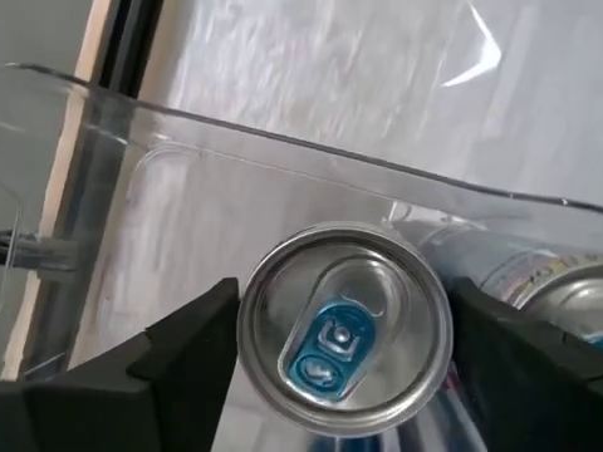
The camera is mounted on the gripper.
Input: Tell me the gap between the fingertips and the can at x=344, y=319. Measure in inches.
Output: 0.4 in
